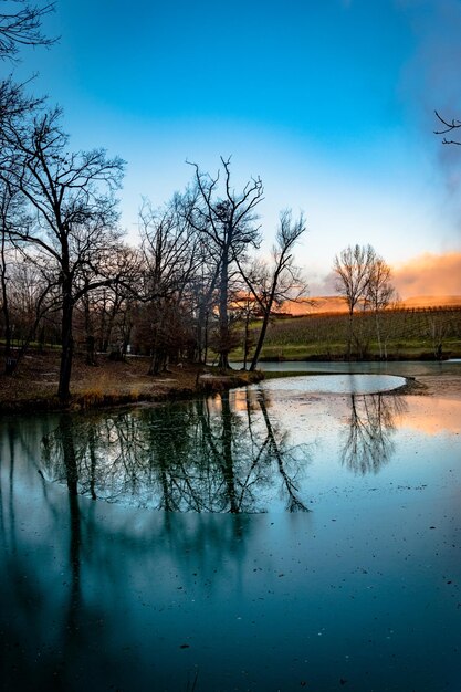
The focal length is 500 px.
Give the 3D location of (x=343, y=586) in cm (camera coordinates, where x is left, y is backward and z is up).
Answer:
(-111, -492, -236)

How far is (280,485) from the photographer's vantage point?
27.6 ft

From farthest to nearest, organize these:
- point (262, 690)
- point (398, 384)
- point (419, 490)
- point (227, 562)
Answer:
point (398, 384) → point (419, 490) → point (227, 562) → point (262, 690)

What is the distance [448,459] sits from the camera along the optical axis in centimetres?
967

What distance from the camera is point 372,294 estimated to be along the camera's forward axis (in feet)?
169

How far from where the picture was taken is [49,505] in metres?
7.79

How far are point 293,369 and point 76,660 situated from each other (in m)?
38.3

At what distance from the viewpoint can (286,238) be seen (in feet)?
109

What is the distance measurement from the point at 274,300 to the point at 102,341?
53.0ft

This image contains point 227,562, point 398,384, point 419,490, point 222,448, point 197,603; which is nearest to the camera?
point 197,603

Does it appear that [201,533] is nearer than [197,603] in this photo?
No

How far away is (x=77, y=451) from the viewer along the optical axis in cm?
1137

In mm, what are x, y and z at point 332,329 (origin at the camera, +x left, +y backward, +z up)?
(-15244, -75000, 2403)

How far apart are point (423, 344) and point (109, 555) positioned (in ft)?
194

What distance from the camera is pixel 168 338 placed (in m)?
29.7

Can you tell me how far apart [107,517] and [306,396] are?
51.3 feet

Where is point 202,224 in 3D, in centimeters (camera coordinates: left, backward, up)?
(177, -3209, 776)

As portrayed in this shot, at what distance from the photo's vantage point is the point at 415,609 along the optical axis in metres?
4.47

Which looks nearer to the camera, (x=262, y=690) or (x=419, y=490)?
(x=262, y=690)

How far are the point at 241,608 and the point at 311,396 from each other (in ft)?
57.9

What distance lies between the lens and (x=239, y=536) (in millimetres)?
6238

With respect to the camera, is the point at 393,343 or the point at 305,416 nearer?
the point at 305,416

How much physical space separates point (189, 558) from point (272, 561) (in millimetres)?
932
